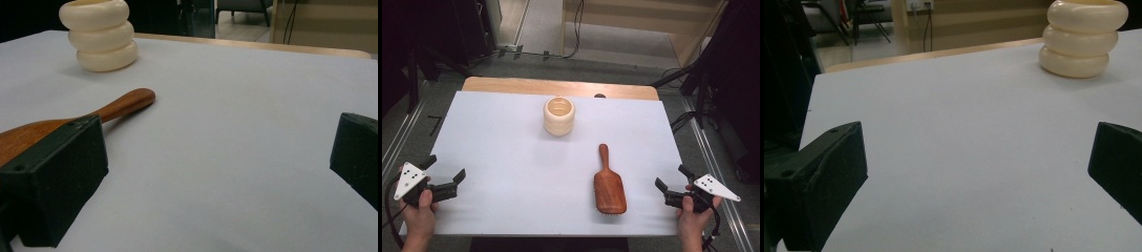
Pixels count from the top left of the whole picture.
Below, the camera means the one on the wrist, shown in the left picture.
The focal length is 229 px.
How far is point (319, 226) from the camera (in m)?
0.142
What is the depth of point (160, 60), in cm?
40.2
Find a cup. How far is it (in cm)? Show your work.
Location: (100, 35)
Edges: (69, 41), (133, 26)
Size in the image = √((133 − 69)² + (41 − 26)²) = 66 px
Real size ≈ 10.0 cm
Distance = focal length × real size ÷ size in the image = 229 × 10.0 ÷ 66 = 34.7 cm
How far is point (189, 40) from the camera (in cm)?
55.3
